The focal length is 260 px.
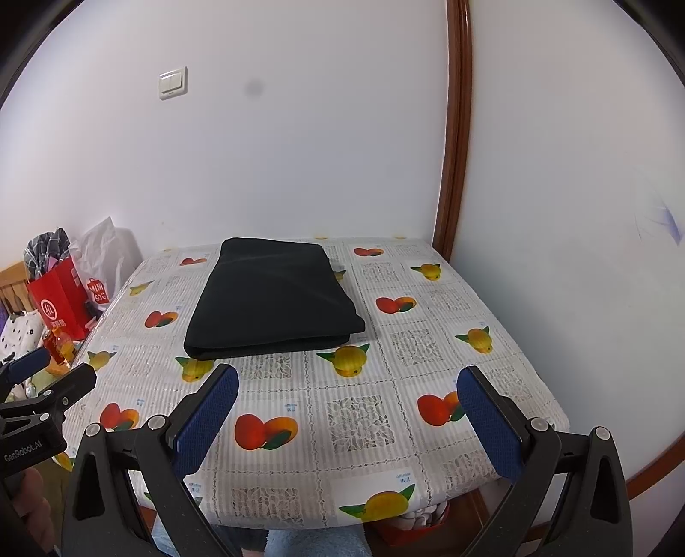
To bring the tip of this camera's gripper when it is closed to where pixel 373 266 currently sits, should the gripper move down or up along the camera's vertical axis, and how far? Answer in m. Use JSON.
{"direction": "up", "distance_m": 0.093}

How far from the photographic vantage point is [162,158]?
1.842ft

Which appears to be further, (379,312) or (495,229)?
(495,229)

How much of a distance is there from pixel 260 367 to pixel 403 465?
0.808 feet

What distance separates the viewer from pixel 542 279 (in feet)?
1.462

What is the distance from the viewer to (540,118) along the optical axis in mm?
348

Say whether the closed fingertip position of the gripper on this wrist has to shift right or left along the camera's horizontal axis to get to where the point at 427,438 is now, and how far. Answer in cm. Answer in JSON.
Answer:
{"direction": "right", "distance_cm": 10.3}

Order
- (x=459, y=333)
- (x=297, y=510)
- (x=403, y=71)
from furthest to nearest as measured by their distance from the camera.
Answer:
(x=403, y=71) → (x=459, y=333) → (x=297, y=510)

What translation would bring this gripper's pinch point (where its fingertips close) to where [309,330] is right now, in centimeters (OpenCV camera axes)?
(-5.4, 2.3, 25.3)

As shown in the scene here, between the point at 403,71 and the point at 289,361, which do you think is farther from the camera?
the point at 403,71

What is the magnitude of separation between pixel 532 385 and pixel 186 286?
29.02 inches

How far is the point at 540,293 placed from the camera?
45.4 cm

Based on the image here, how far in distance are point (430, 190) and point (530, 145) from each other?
0.363m

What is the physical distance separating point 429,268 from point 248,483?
0.593 meters

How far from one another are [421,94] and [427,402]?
2.483 feet

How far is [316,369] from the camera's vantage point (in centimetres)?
38.2

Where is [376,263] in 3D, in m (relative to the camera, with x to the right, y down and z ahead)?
(0.076, -0.066, 0.657)

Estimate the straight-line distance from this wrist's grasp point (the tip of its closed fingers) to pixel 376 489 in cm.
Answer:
21.3

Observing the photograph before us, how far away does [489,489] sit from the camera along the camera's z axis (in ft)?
0.740

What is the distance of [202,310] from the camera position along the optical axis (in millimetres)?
401

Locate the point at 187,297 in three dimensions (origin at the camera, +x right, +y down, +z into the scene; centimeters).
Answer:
(-34.7, 1.7, 50.6)

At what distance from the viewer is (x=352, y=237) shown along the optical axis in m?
0.790

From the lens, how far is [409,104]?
0.593 m

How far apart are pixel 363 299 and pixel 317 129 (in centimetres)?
46.5

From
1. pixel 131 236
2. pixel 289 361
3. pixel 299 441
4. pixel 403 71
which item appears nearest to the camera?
pixel 299 441

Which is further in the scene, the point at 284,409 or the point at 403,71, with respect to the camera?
the point at 403,71

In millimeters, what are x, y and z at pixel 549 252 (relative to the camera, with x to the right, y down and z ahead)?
(415, -76, 418)
